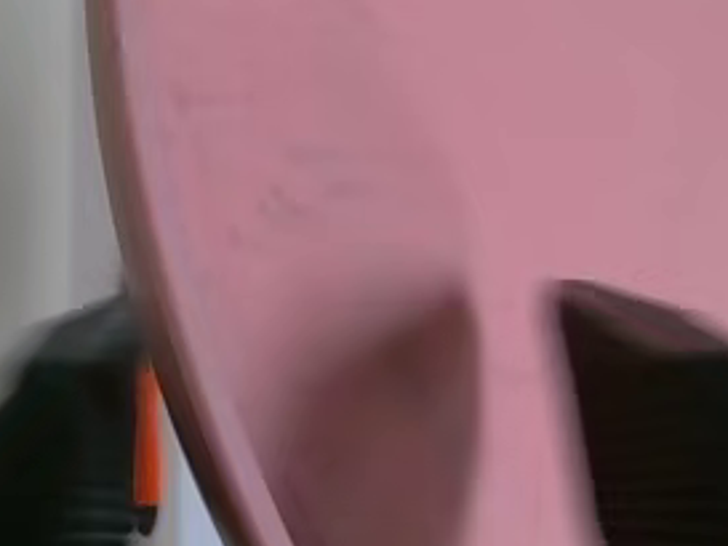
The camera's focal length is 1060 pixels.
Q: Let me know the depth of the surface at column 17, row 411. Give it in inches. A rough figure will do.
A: 3 in
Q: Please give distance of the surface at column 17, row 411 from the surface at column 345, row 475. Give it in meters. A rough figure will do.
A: 0.04 m
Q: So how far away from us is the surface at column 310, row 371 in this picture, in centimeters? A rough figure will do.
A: 10 cm
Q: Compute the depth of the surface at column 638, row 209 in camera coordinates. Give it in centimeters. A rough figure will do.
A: 15 cm
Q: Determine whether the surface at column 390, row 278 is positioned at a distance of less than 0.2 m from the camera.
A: Yes
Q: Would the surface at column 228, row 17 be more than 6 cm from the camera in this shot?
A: Yes
